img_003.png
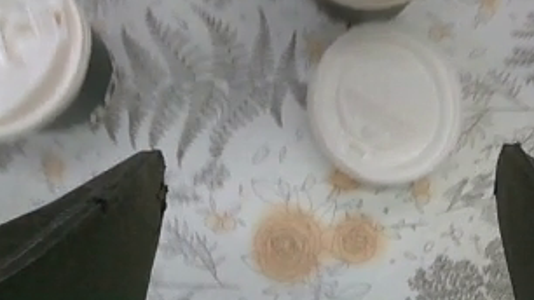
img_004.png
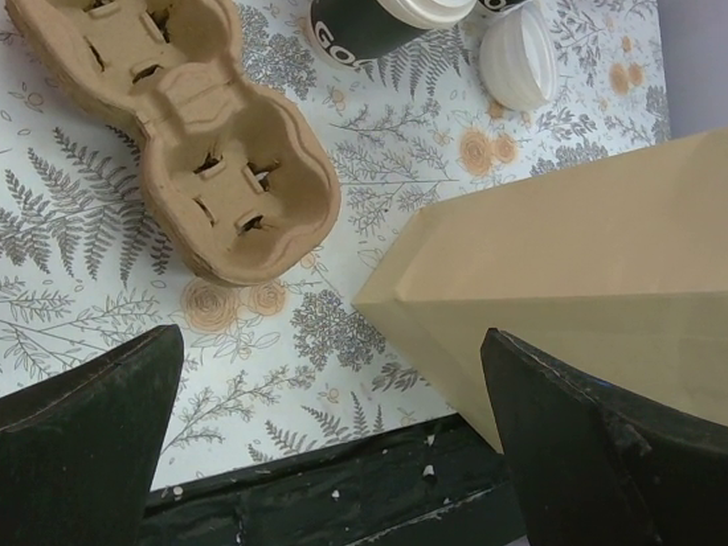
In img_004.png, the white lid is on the right.
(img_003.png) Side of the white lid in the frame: right.
